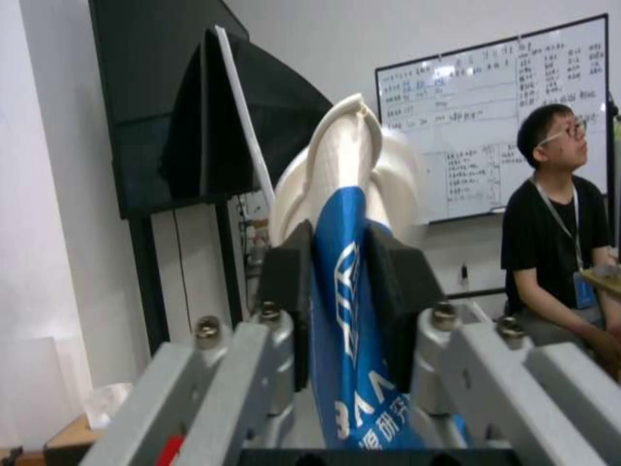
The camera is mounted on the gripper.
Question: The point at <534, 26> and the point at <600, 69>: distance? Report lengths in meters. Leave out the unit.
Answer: 0.49

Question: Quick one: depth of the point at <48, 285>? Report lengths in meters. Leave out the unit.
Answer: 0.72

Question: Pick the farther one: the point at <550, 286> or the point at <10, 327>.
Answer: point at <550, 286>

